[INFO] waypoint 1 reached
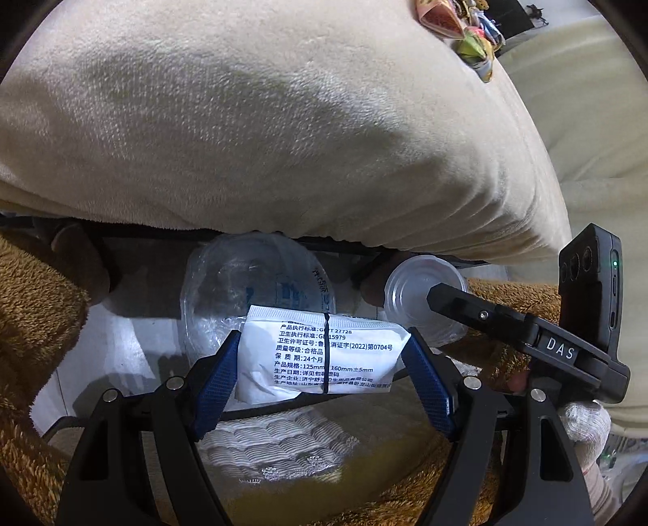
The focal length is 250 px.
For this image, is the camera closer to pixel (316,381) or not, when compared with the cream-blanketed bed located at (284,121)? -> no
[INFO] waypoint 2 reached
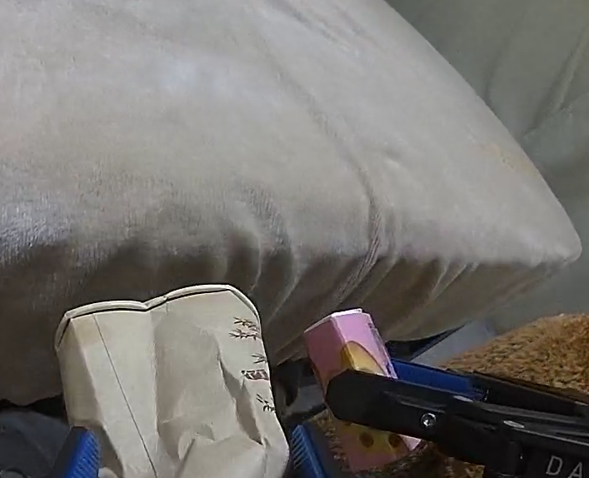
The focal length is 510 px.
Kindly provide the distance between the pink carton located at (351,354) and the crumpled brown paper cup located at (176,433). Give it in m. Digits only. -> 0.089
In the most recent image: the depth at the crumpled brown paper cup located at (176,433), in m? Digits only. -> 0.117
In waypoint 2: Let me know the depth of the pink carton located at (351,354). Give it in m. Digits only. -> 0.190
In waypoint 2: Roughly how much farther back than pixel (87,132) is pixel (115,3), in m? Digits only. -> 0.063
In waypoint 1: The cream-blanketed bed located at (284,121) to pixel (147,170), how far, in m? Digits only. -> 0.061
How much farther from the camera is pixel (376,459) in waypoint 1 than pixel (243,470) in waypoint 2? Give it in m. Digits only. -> 0.130
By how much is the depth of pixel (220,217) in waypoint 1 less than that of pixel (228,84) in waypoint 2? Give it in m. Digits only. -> 0.129
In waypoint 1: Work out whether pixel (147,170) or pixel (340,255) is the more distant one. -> pixel (340,255)
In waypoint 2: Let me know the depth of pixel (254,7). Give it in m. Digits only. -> 0.389
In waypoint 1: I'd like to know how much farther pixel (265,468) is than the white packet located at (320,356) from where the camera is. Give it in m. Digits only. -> 0.123
